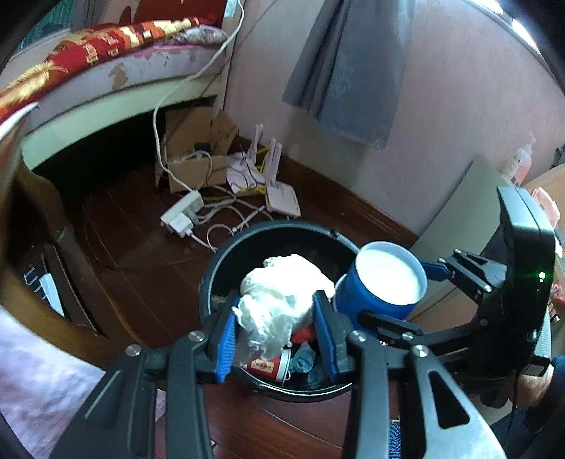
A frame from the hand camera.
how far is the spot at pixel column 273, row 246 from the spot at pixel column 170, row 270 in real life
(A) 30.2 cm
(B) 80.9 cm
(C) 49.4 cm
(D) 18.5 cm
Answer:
A
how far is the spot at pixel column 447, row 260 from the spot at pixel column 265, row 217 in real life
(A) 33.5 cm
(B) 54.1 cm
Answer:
B
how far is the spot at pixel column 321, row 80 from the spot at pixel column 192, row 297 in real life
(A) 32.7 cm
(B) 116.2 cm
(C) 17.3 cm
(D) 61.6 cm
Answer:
D
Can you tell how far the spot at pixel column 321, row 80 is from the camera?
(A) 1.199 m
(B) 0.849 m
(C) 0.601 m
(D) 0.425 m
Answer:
D
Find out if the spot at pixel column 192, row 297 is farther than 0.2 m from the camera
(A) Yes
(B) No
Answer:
A
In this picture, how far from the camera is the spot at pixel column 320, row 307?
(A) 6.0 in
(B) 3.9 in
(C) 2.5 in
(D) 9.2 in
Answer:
B
